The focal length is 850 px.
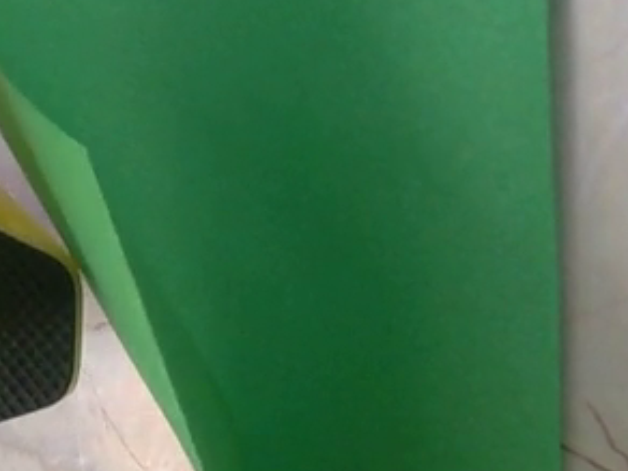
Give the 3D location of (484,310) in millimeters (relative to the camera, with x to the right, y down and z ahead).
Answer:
(16, 7, 81)

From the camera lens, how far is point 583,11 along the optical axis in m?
0.076

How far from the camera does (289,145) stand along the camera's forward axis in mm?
97

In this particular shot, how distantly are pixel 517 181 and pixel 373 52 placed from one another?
0.021m

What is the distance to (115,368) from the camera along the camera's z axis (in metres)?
0.133

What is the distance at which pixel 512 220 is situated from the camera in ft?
0.259

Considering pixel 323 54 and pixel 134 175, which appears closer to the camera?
pixel 323 54

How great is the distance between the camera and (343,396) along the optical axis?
0.300ft

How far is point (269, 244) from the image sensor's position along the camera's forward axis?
99 millimetres

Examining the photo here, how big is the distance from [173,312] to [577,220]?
5.4 cm

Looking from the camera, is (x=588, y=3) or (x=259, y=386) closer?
(x=588, y=3)

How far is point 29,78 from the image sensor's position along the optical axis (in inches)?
5.20

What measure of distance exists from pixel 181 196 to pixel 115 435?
0.047 m

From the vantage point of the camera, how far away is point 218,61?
105mm

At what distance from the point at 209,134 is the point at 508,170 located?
41 millimetres

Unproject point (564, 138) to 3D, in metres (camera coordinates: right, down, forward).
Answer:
(0.022, -0.008, 0.077)

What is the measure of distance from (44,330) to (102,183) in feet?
0.118

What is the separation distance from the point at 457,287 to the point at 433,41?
0.078 feet

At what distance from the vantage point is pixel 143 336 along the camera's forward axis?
114 millimetres

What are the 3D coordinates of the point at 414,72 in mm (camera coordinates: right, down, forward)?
(10, -16, 85)

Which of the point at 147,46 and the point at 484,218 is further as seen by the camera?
the point at 147,46
